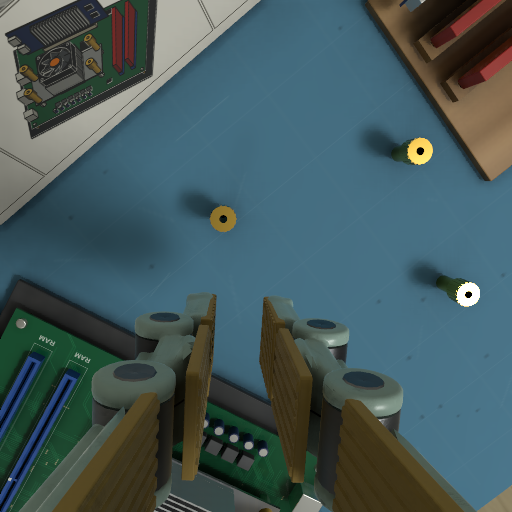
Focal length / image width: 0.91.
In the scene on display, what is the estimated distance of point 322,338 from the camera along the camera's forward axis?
164 mm

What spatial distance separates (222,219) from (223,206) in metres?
0.02

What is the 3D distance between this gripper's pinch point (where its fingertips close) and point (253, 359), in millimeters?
135

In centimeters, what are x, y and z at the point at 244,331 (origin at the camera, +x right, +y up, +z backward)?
(-0.8, -5.2, -32.3)

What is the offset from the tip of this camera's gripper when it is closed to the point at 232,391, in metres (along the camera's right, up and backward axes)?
(-0.009, -0.055, -0.122)

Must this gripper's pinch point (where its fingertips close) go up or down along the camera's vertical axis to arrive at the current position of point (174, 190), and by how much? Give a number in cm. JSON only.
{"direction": "up", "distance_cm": 8.0}

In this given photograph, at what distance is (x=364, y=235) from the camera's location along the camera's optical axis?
1.041 ft

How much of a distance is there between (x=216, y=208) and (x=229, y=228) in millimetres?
14

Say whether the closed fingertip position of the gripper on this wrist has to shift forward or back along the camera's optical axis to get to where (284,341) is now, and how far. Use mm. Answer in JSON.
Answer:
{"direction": "back", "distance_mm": 40}

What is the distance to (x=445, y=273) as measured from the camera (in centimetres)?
32.6

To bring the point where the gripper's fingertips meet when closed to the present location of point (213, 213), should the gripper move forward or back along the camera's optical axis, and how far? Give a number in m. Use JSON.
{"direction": "forward", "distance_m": 0.077}

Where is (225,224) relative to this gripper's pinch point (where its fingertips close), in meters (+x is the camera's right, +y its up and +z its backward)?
(-0.011, 0.056, -0.079)

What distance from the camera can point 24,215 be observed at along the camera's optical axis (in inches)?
11.78

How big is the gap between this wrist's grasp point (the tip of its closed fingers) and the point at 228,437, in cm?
13.3

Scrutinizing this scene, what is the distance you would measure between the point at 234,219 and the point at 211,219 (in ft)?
0.04

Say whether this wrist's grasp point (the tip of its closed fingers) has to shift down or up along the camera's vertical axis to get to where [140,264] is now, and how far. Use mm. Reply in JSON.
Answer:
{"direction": "up", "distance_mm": 32}

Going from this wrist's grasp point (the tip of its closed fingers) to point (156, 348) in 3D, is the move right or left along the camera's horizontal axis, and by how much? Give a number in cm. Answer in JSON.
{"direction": "left", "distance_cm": 2.5}

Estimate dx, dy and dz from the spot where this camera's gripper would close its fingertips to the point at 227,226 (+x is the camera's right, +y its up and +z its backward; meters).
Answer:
(-0.010, 0.055, -0.079)

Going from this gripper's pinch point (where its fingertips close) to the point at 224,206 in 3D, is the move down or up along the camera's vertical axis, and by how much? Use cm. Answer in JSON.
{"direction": "up", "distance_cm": 6.6}

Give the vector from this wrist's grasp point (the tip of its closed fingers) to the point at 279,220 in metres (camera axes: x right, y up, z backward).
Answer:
(0.023, 0.061, -0.115)
